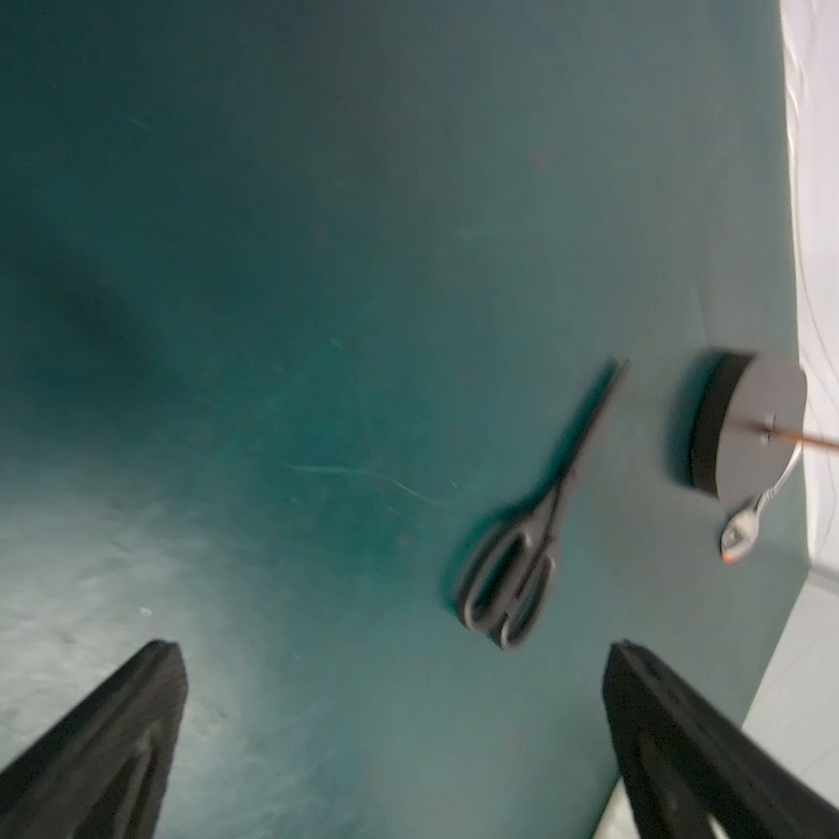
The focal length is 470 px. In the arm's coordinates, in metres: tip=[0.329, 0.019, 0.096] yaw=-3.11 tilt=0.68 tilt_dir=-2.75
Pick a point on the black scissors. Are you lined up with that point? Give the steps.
Black scissors: at (554, 512)
Where the gripper would land if lowered vertically: (246, 510)
Error right in the picture ≈ 0.169 m
Error up in the picture ≈ -0.048 m
Picture right, in the arm's axes = (cos(yaw), sin(yaw)) = (cos(-3.11), sin(-3.11)) = (-1.000, -0.032)
Picture up, in the arm's axes = (-sin(yaw), cos(yaw)) = (0.032, -1.000)
Move = error right × picture right + error up × picture up = 0.169 × (-1.000, -0.032) + (-0.048) × (0.032, -1.000) = (-0.171, 0.043) m
New position = tip + move = (0.329, 0.019) + (-0.171, 0.043) = (0.158, 0.062) m
Length of the move = √((-0.171)² + 0.043²) = 0.176 m
Lined up (within 0.02 m)? 0.176 ≥ 0.02, so no
